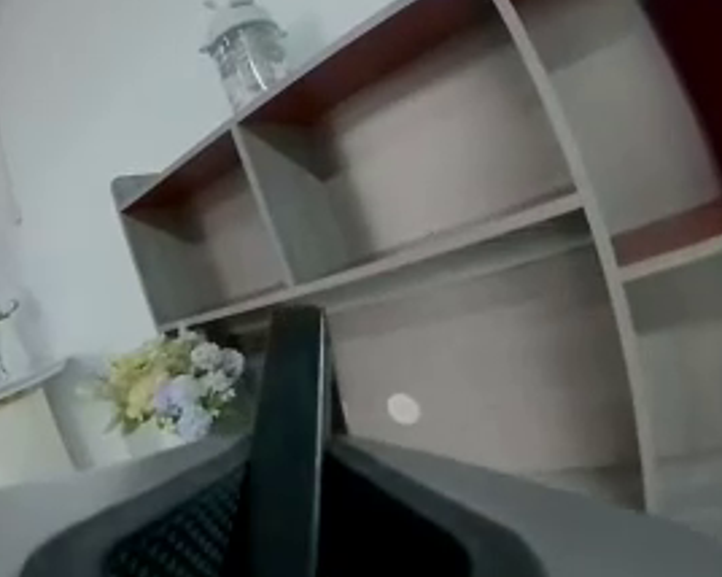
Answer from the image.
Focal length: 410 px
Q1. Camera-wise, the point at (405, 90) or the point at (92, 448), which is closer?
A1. the point at (405, 90)

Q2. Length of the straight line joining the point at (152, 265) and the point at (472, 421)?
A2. 22 in

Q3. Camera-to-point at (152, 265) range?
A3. 25 in

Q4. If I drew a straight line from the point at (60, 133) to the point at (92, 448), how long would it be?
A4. 45 in

